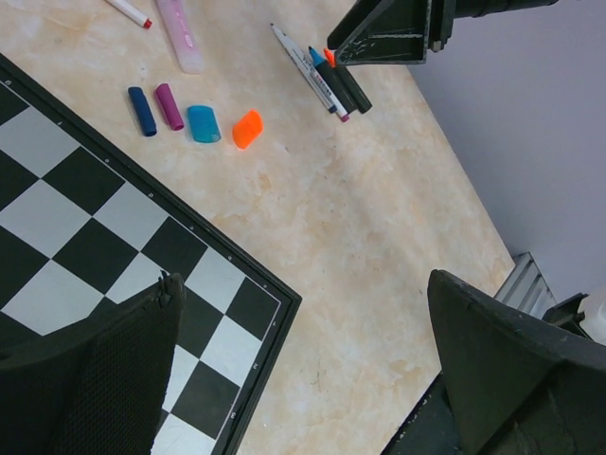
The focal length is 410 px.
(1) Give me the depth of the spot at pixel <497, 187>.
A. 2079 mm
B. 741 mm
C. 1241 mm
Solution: B
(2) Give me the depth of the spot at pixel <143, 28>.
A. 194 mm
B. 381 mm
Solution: B
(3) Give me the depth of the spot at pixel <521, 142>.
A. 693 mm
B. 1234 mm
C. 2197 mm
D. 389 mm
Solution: A
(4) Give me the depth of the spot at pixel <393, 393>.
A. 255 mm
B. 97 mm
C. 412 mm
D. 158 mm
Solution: C
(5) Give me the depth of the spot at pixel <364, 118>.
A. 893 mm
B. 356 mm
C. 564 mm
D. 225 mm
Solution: C
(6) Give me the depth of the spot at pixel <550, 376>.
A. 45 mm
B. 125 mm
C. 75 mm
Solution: C
